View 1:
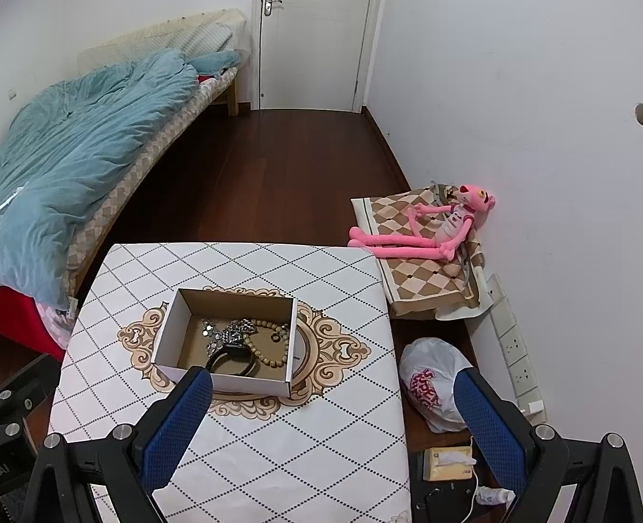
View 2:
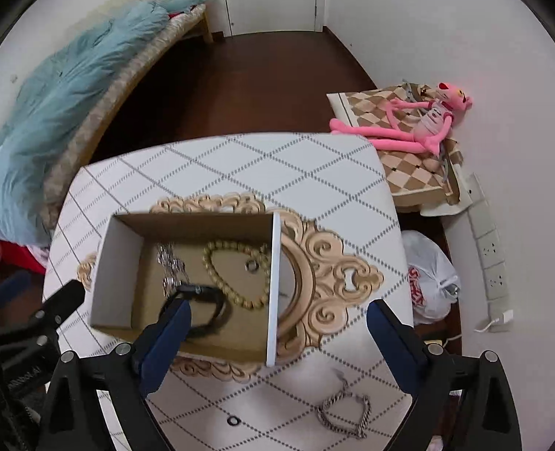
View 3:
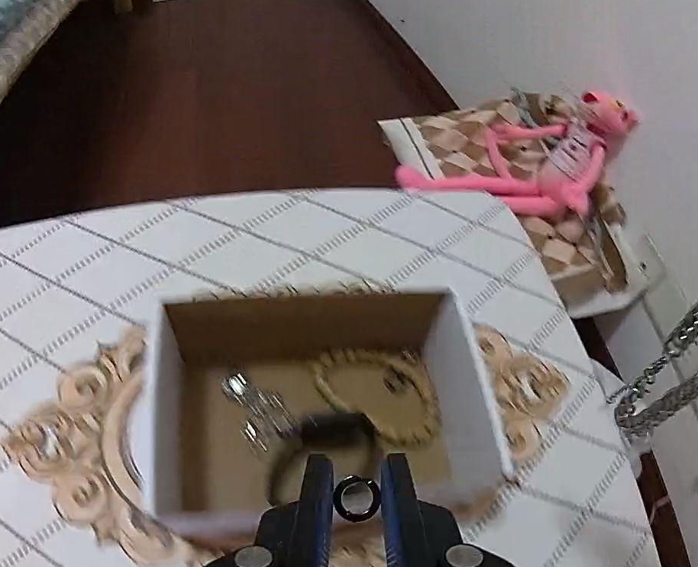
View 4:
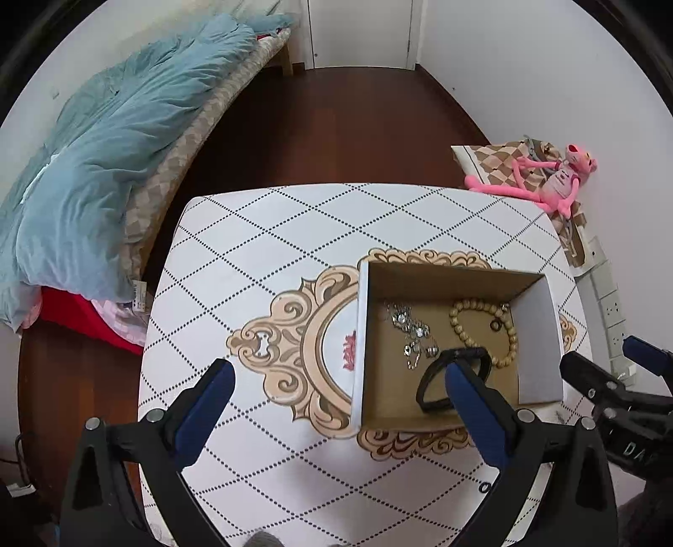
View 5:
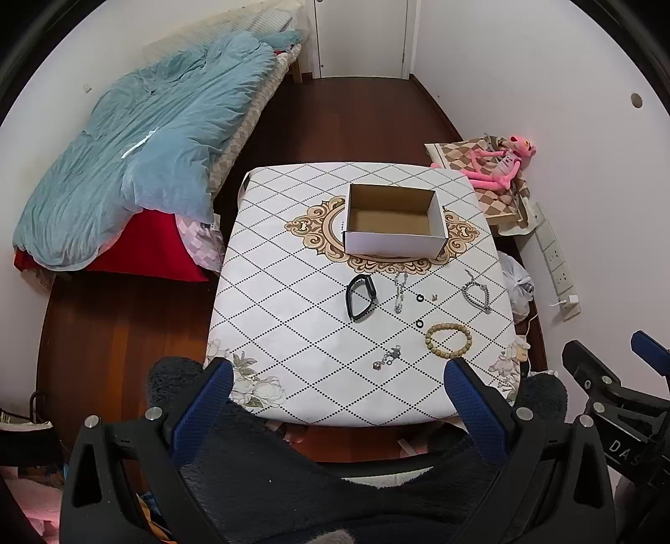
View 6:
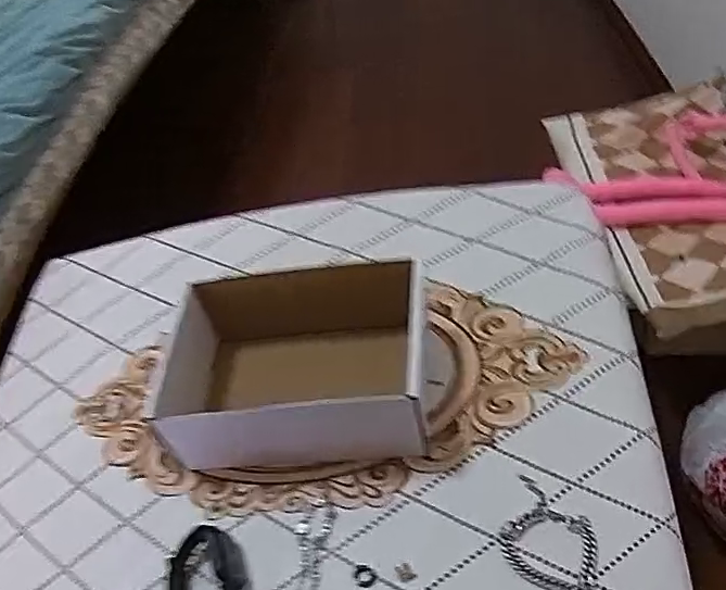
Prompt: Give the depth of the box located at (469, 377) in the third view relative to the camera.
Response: 26 cm.

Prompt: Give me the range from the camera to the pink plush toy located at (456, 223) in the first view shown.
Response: 80 cm.

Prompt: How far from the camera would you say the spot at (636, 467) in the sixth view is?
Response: 40 cm.

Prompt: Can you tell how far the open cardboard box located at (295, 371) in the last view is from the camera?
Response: 51 cm.

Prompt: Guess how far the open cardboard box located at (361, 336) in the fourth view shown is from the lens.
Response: 17 cm.

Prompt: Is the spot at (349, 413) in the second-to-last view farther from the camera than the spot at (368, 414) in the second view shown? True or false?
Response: True.

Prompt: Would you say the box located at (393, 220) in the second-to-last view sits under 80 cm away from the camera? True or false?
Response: True.

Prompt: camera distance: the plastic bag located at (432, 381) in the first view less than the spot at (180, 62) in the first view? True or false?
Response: True.

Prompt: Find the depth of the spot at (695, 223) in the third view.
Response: 60 cm.

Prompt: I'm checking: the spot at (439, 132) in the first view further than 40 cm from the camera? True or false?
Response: True.

